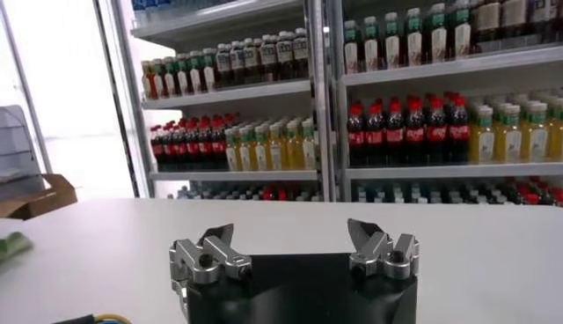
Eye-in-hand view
depth of the point at (x=138, y=69)

2.11 meters

depth of the point at (x=297, y=109)

1.46 meters

depth of the point at (x=480, y=46)

0.95 meters

depth of the point at (x=240, y=62)

1.22 meters

